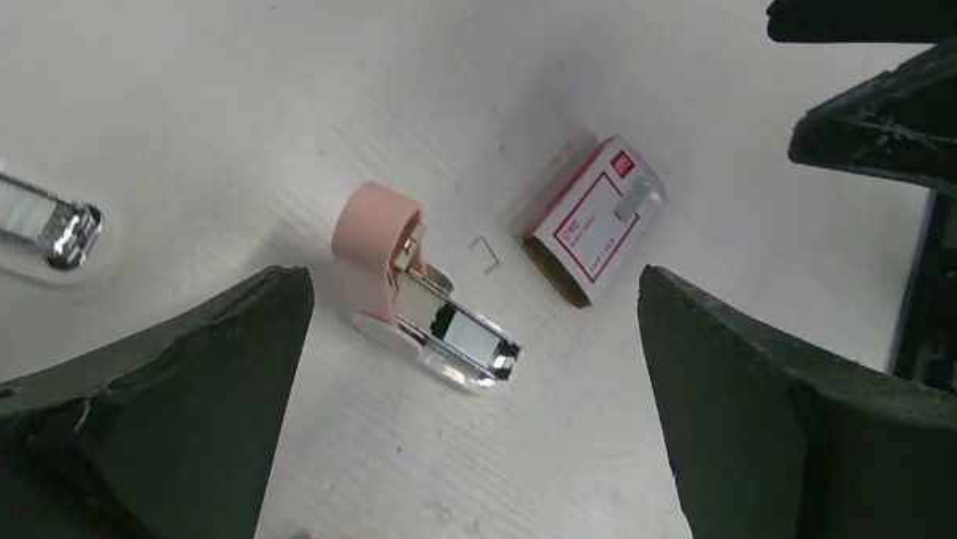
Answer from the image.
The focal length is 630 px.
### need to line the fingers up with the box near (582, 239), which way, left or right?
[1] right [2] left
1

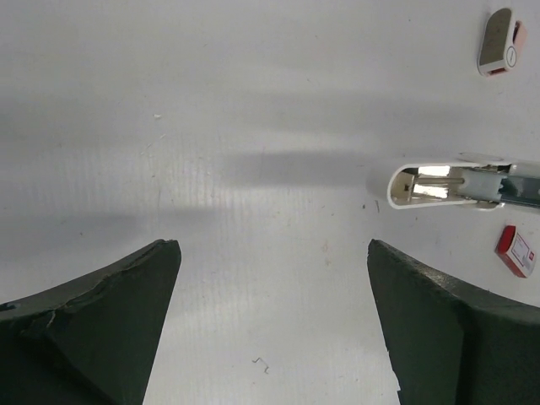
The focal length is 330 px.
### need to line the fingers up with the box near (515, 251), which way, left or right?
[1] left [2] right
2

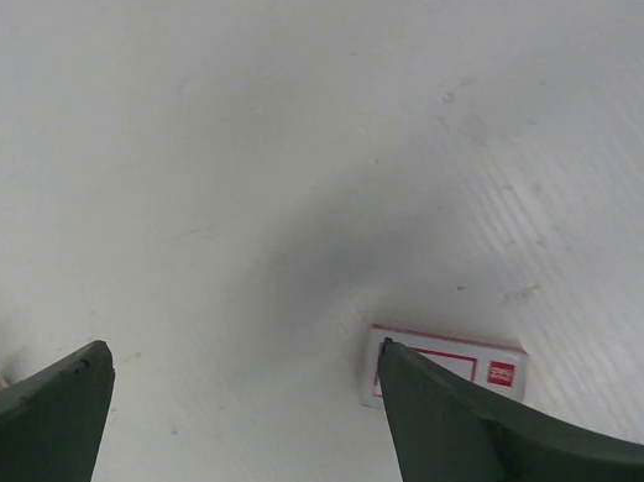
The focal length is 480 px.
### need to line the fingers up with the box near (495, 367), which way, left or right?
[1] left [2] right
2

